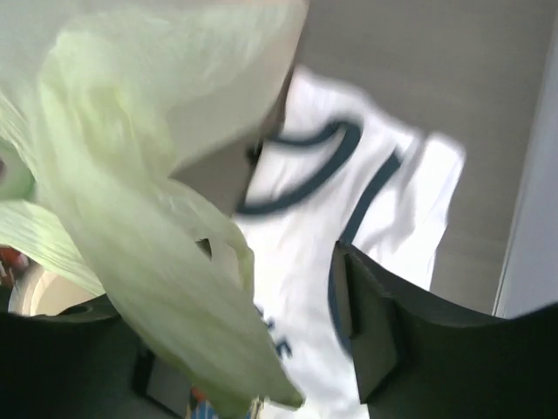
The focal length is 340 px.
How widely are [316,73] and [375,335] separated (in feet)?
0.975

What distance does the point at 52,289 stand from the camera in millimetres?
300

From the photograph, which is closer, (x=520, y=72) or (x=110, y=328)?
(x=110, y=328)

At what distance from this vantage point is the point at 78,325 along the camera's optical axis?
56 millimetres

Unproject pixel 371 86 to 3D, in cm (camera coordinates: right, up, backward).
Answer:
(9.4, 12.5, -34.7)

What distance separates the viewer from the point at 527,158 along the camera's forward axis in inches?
14.61

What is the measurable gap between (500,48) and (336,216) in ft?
0.869

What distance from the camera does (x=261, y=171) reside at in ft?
1.029

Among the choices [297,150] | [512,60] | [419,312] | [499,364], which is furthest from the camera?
[512,60]

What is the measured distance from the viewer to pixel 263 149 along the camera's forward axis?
31.2 cm

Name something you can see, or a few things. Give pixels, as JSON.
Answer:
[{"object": "bag", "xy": [149, 236]}]

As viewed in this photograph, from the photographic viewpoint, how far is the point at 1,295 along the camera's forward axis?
28.9 cm

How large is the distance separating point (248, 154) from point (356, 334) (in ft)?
0.785

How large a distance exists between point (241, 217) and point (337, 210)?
88 mm

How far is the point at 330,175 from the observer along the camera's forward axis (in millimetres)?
316

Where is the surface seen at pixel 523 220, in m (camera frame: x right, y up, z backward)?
(0.269, -0.012, -0.374)

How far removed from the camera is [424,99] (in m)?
0.354

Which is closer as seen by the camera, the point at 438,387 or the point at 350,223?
the point at 438,387
